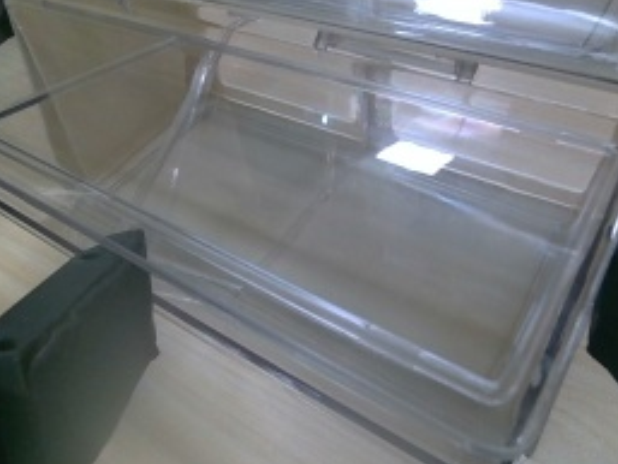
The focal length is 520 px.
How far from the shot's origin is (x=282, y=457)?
0.196 meters

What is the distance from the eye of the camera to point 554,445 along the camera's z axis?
184mm

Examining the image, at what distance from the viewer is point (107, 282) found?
0.259ft

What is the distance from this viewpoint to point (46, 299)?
0.074 m

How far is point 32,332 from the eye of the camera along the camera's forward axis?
0.067 metres

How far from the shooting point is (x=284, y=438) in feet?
0.659

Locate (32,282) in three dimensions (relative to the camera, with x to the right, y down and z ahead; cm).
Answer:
(-14.2, 2.6, 27.4)

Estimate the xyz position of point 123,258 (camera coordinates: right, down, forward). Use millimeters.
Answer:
(-30, 4, 85)

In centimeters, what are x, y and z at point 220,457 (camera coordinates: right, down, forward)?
(-3.3, 8.6, 20.0)

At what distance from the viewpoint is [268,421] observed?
206mm

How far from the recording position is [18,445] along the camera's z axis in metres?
0.066

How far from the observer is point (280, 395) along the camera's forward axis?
0.213m
